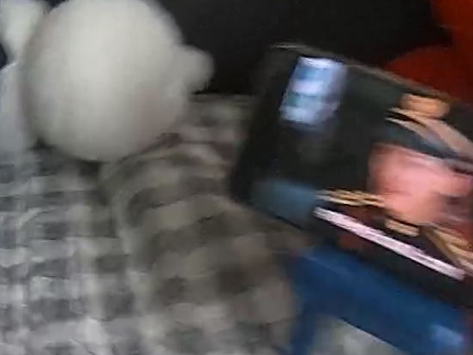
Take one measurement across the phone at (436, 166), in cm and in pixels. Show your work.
Physical size ≈ 7.8 cm
Edge pixels: (389, 271), (465, 104)
Apparent size = sqrt((465 - 389)^2 + (271 - 104)^2) = 183 px
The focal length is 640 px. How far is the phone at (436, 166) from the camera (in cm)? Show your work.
Distance = focal length * physical size / apparent size = 640 * 7.8 / 183 = 27.3 cm
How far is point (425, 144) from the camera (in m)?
0.261
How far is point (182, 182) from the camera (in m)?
0.391
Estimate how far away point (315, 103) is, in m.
0.279
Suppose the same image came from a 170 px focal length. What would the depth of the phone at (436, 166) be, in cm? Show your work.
Distance = focal length * physical size / apparent size = 170 * 7.8 / 183 = 7.2 cm
